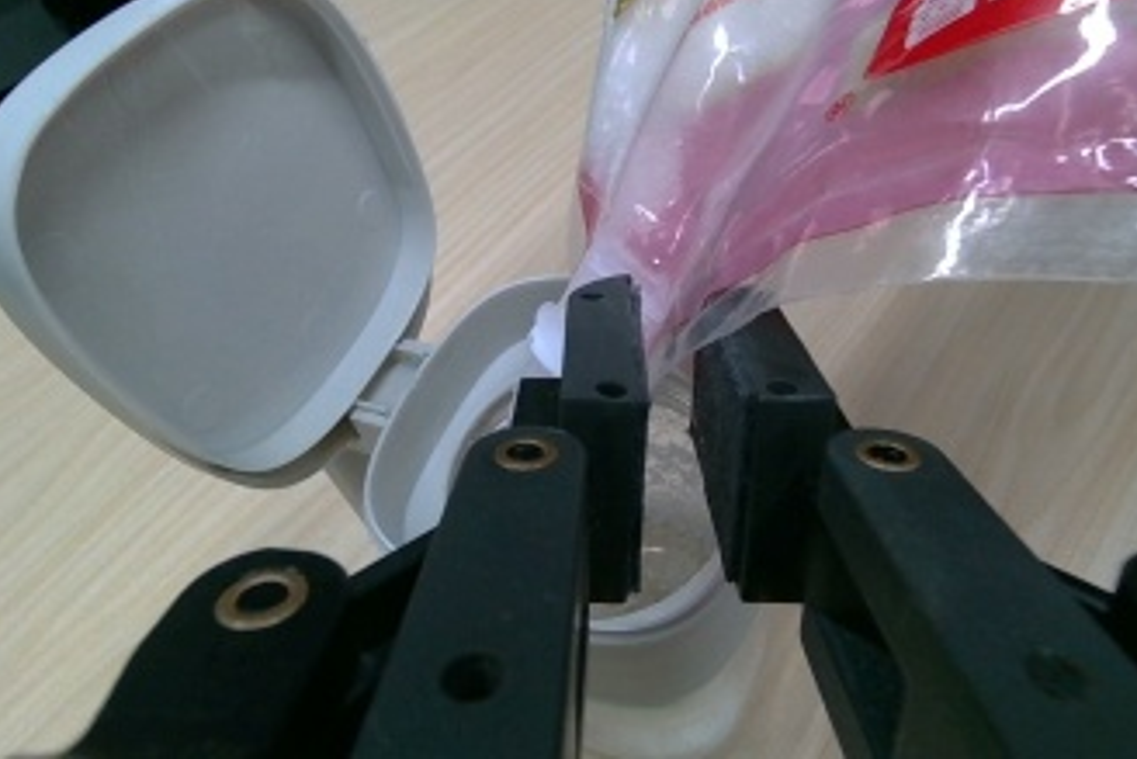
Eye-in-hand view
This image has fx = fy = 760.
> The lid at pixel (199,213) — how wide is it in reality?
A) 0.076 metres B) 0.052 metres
A) 0.076 metres
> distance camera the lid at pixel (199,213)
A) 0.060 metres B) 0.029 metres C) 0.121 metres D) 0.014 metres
C) 0.121 metres
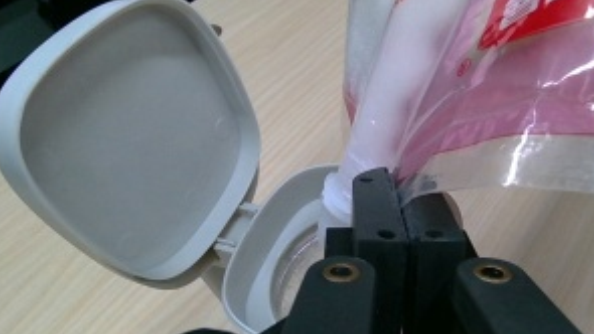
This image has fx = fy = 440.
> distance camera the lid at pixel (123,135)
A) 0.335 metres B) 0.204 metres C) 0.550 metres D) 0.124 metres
D) 0.124 metres
